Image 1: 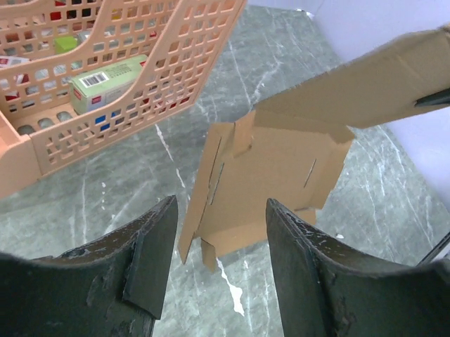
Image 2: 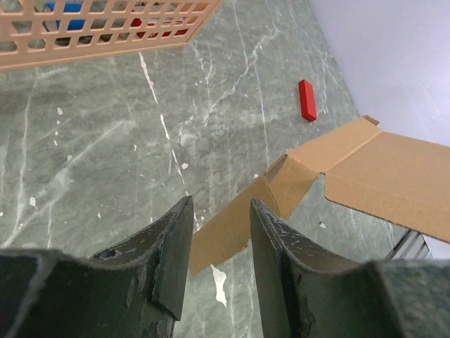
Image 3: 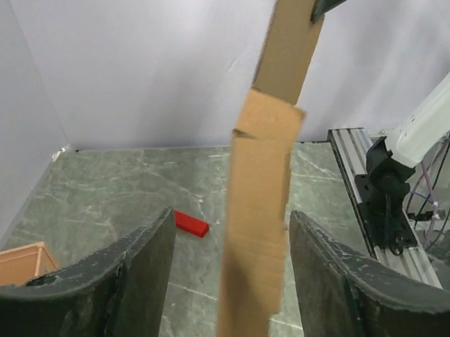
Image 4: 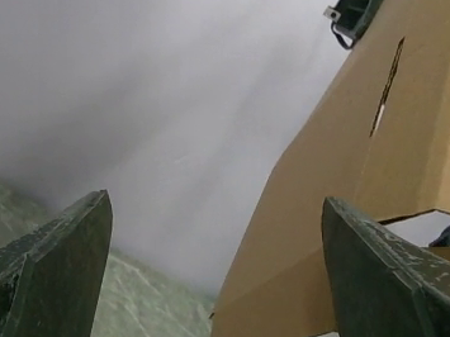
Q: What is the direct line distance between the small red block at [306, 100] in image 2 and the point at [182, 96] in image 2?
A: About 10.9 inches, straight-line.
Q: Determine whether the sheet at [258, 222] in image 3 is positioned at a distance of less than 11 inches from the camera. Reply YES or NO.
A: YES.
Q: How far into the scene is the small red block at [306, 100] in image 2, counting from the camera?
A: The camera is 20.4 inches from the small red block at [306, 100] in image 2.
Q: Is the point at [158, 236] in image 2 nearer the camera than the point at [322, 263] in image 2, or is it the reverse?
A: Pretty sure it's the point at [322, 263] in image 2.
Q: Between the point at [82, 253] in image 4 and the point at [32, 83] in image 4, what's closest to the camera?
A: The point at [82, 253] in image 4 is in front.
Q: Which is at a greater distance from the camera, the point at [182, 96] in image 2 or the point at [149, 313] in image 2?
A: The point at [182, 96] in image 2, by depth.
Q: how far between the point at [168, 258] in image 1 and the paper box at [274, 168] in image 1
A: I'd say 9.7 inches.
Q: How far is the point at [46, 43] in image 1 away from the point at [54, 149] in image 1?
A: Estimated: 7.2 inches.
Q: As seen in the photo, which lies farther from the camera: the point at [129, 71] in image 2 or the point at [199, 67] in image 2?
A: My answer is the point at [199, 67] in image 2.
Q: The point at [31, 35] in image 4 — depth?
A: Around 34.2 inches.
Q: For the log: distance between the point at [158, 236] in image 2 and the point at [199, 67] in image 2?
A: My estimate is 13.0 inches.
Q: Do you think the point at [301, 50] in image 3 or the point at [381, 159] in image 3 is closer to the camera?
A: The point at [301, 50] in image 3, I think.
